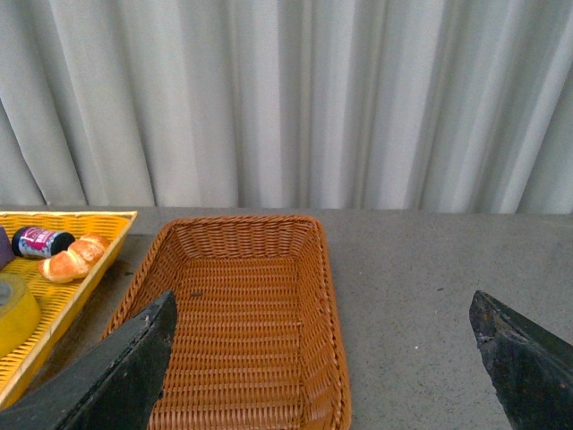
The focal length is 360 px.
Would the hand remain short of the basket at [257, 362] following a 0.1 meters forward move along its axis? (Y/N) Y
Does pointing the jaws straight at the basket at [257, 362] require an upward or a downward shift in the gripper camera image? down
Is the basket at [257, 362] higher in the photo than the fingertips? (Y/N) N
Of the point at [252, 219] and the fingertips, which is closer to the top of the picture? the point at [252, 219]
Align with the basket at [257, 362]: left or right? left
